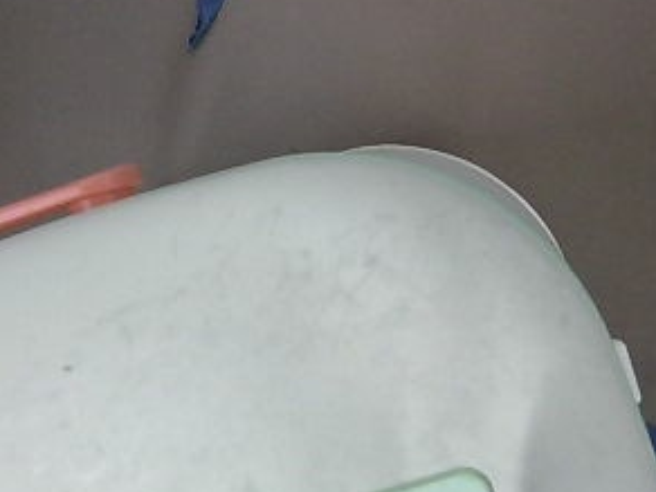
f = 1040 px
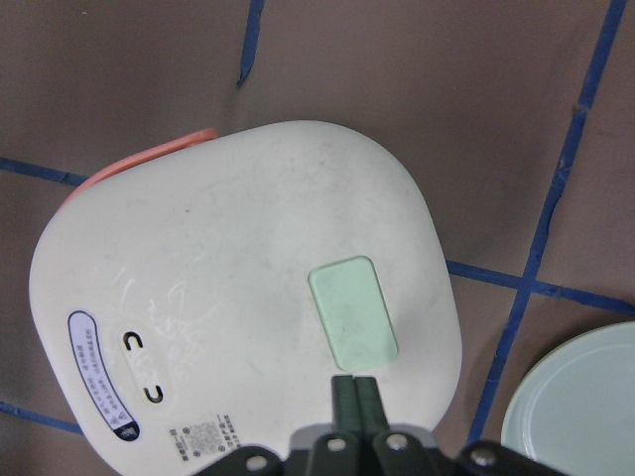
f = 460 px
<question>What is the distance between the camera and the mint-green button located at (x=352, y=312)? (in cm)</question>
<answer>18.1 cm</answer>
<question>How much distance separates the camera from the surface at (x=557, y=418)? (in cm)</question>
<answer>36.6 cm</answer>
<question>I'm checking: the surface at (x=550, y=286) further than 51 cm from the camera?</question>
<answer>no</answer>
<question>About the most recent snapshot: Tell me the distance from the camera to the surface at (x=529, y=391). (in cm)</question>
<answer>35.7 cm</answer>
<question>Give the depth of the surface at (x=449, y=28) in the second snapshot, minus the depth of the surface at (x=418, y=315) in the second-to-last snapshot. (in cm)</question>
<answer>14.7 cm</answer>
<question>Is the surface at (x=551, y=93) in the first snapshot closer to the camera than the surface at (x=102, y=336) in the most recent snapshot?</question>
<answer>no</answer>
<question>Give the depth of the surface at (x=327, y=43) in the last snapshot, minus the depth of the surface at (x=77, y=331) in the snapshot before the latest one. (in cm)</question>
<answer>15.0 cm</answer>
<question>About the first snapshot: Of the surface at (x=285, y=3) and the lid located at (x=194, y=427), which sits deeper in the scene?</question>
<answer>the surface at (x=285, y=3)</answer>
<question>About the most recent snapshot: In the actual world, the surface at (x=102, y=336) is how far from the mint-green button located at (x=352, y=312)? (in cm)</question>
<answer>10.9 cm</answer>
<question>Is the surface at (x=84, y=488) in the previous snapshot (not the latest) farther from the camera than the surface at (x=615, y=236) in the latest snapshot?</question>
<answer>no</answer>
